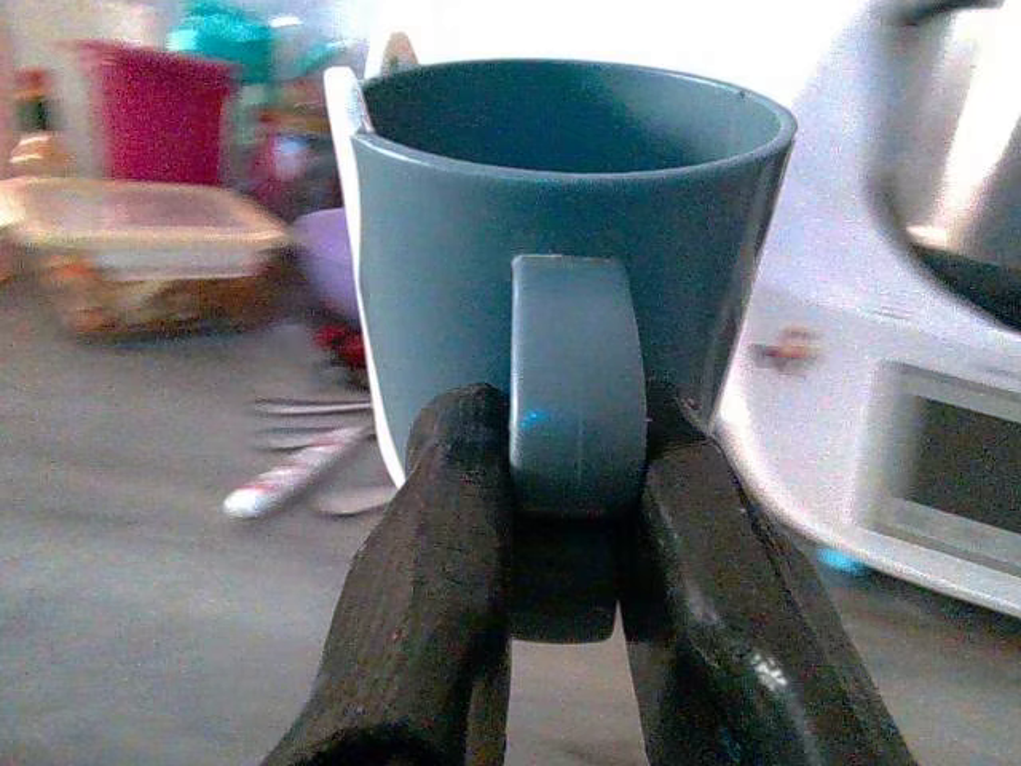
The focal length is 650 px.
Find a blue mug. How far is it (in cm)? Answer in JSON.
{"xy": [559, 219], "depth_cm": 8.2}
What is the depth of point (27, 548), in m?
0.216
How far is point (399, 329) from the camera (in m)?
0.105
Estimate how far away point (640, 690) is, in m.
0.072
